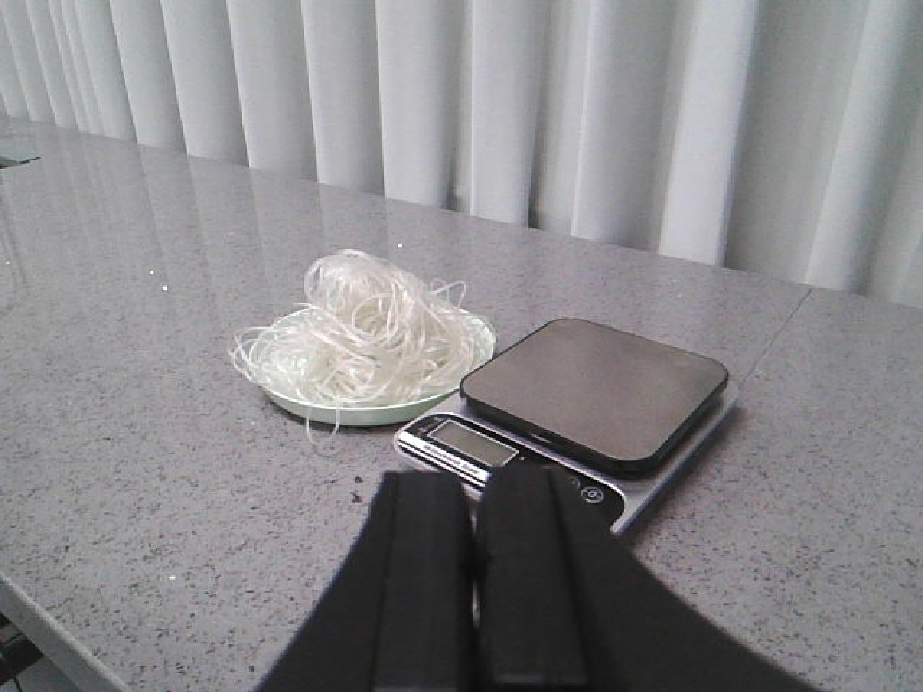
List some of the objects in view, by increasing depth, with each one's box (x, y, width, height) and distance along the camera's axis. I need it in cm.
digital kitchen scale: [394, 319, 343, 214], 43.4 cm
white noodle bundle: [231, 249, 262, 160], 49.3 cm

